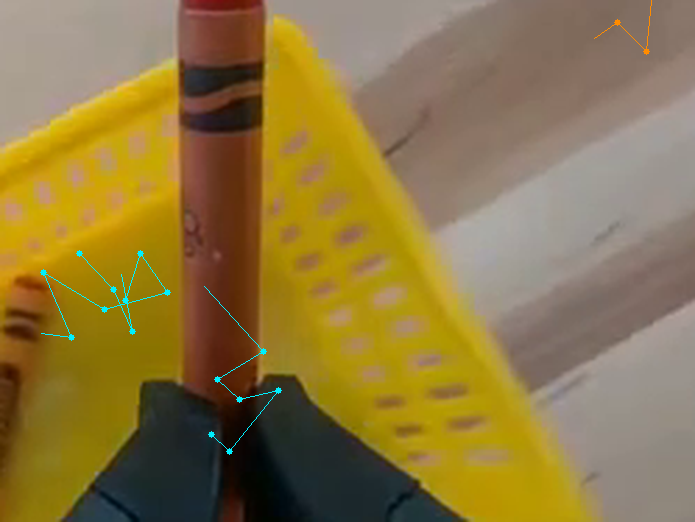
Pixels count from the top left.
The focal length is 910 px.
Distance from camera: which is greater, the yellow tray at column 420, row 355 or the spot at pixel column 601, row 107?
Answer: spot at pixel column 601, row 107
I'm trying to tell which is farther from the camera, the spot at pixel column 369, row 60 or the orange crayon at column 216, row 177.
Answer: spot at pixel column 369, row 60
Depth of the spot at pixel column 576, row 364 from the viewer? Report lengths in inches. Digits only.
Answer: 9.2
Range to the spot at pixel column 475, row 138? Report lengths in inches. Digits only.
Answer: 9.3
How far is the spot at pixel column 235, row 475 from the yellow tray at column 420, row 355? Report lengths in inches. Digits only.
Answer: 3.8
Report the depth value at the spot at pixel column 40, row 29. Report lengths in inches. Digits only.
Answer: 8.4
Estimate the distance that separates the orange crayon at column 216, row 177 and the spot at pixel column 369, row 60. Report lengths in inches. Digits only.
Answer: 6.0
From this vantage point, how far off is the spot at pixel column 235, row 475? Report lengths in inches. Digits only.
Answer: 3.5
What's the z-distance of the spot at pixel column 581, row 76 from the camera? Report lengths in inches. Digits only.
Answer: 9.6
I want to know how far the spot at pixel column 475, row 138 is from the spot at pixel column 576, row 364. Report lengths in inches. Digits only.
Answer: 2.3
